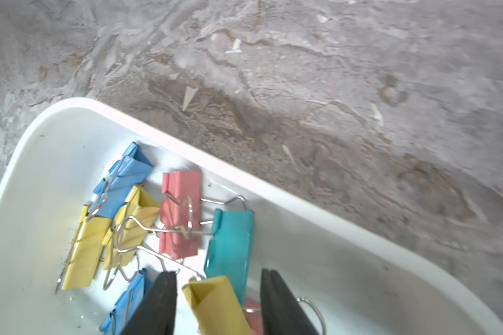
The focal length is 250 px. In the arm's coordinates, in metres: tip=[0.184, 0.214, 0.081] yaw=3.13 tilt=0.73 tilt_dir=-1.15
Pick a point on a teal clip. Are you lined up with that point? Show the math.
Teal clip: at (231, 246)
Spot straight below the gripper: (222, 283)
Error right in the image ≈ -0.014 m, after correcting for the viewing angle (in raw pixels, the point is right of the landing spot)
Error up in the image ≈ 0.003 m
Image right, in the arm's axes = (cos(yaw), sin(yaw)) = (cos(3.13), sin(3.13)) = (-1.000, 0.012)
Image up, in the arm's axes = (-sin(yaw), cos(yaw)) = (-0.012, -1.000)
Move = error right × image right + error up × image up = -0.014 × (-1.000, 0.012) + 0.003 × (-0.012, -1.000) = (0.014, -0.003) m
New position = tip + move = (0.184, 0.214) + (0.014, -0.003) = (0.198, 0.211) m
Distance to move = √(0.014² + (-0.003)²) = 0.014 m
Lined up (within 0.02 m)? 0.014 < 0.02, so yes
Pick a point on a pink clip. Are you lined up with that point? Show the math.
Pink clip: at (180, 211)
Spot straight below the gripper: (222, 283)
Error right in the image ≈ -0.045 m
Error up in the image ≈ 0.021 m
Image right, in the arm's axes = (cos(yaw), sin(yaw)) = (cos(3.13), sin(3.13)) = (-1.000, 0.012)
Image up, in the arm's axes = (-sin(yaw), cos(yaw)) = (-0.012, -1.000)
Move = error right × image right + error up × image up = -0.045 × (-1.000, 0.012) + 0.021 × (-0.012, -1.000) = (0.045, -0.022) m
New position = tip + move = (0.184, 0.214) + (0.045, -0.022) = (0.229, 0.192) m
Distance to move = √(0.045² + (-0.022)²) = 0.050 m
Lined up (within 0.02 m)? 0.050 ≥ 0.02, so no
